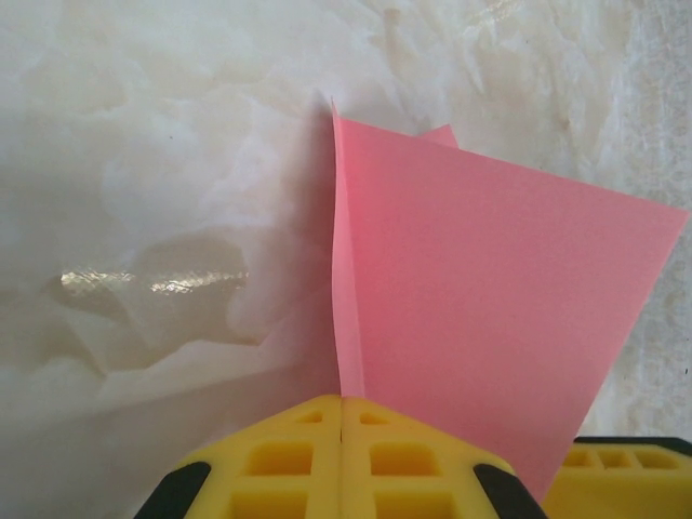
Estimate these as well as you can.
Query: Check if the plane at [487, 293] is closer to camera than point [309, 415]. True or false?
Result: False.
Query: Check if point [573, 385] is closer to camera than point [102, 327]. True or false?
Result: False.
Query: Check if point [515, 477] is closer to camera than point [285, 285]. True or false?
Result: True.
Query: how far away is point [204, 421] from the camera in this shot
Use cm.
Result: Looks like 9.5 cm.
Query: Determine the distance from point [43, 424] to the plane at [487, 293]. Use cm.
Result: My estimate is 10.2 cm.
Query: Say whether point [43, 424] is located less than 3.3 cm from the camera that shot this. True or false?
Result: False.
Query: Compute the norm of the vector from point [309, 415] to point [573, 385]. Use cm.
Result: Around 7.3 cm.
Query: In three-dimensional space, how far apart are point [285, 285] and point [102, 327]? Use cm.
Result: Approximately 4.3 cm.
